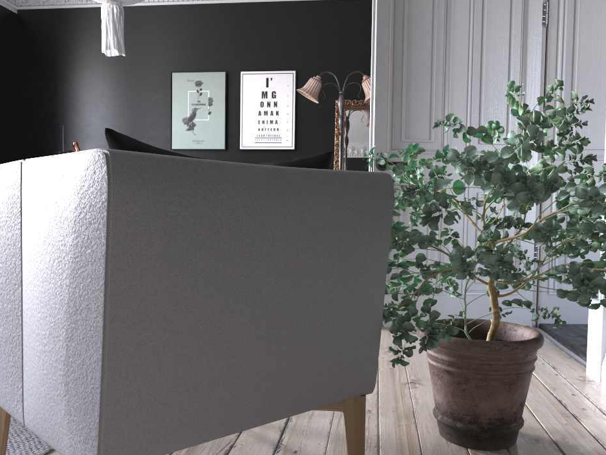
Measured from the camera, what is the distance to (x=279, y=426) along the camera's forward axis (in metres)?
1.87

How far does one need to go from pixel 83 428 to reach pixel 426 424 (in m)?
1.26

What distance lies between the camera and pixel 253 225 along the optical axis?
107 centimetres

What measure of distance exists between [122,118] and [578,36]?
6259 mm

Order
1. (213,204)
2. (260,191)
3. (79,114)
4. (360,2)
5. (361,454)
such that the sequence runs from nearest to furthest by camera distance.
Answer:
1. (213,204)
2. (260,191)
3. (361,454)
4. (360,2)
5. (79,114)

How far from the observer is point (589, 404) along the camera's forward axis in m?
2.14

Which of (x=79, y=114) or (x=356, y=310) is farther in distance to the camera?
(x=79, y=114)

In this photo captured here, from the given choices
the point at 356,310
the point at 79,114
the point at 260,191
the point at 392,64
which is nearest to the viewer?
the point at 260,191

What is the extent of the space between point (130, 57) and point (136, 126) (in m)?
0.97

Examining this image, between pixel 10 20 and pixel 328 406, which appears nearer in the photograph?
pixel 328 406

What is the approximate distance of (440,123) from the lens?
5.21 feet

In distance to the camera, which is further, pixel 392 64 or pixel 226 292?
pixel 392 64

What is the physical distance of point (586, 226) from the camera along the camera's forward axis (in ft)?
4.86

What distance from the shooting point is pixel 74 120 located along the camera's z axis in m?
8.25

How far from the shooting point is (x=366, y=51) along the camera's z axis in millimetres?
7692

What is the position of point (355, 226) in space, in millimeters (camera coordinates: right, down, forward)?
(115, -1, 1264)

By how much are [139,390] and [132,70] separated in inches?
309

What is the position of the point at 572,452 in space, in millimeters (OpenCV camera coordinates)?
(802, 671, 1699)

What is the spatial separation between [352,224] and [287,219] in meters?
0.19

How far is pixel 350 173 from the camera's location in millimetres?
1279

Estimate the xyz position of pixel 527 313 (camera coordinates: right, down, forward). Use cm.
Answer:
(141, 54, 358)

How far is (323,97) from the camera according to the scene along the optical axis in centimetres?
778

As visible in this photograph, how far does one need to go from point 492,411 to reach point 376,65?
2286 millimetres
